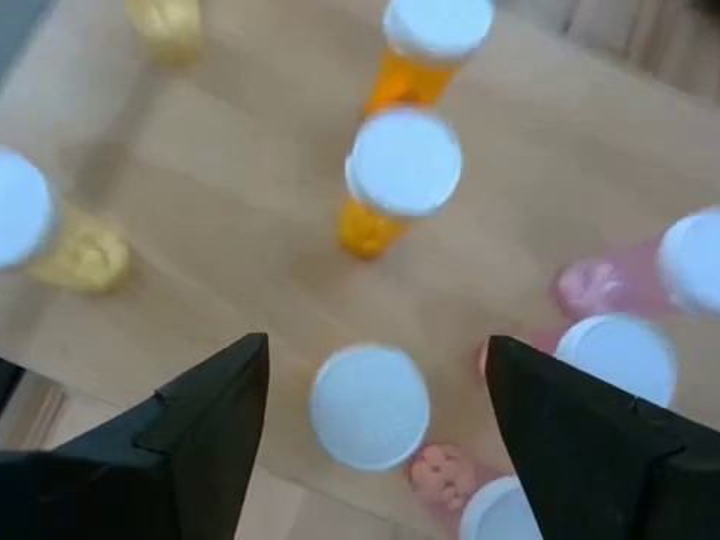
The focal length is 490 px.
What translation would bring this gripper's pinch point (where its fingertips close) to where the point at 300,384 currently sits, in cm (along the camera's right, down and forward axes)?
(-2.6, 1.8, 5.0)

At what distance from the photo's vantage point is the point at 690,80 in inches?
14.83

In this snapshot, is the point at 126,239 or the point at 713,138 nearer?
the point at 126,239

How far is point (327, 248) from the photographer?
16.6cm

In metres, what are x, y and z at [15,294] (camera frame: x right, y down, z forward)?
(-0.111, 0.008, 0.152)

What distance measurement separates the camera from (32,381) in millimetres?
273

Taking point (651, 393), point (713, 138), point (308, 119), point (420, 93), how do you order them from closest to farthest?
point (651, 393)
point (420, 93)
point (308, 119)
point (713, 138)

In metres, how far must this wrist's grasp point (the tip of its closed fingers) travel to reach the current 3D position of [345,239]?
0.06

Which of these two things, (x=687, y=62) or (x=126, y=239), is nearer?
(x=126, y=239)

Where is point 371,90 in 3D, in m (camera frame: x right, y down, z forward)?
(0.004, -0.066, 0.180)

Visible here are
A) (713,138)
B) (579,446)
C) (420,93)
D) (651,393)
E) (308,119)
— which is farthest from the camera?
(713,138)

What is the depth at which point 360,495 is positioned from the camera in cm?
15.9

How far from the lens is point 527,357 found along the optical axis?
0.09 m

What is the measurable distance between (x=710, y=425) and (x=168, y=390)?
0.19m

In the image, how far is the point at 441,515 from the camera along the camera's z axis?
163mm

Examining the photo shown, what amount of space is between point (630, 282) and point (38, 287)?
7.27 inches

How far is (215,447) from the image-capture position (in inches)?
2.77

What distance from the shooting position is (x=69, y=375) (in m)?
0.15

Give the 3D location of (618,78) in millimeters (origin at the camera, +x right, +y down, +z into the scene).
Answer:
(103, -77, 197)

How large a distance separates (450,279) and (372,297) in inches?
1.11

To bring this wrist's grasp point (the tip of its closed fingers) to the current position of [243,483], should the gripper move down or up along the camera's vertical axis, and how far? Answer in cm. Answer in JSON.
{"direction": "down", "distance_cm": 1.8}

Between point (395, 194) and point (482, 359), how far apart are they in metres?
0.08

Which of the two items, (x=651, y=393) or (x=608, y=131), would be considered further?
(x=608, y=131)

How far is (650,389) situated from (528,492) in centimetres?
4.3

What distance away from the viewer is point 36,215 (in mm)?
102

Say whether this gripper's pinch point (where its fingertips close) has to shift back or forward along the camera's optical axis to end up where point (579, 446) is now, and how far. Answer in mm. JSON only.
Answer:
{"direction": "back", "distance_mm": 36}

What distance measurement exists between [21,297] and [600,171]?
0.688 feet
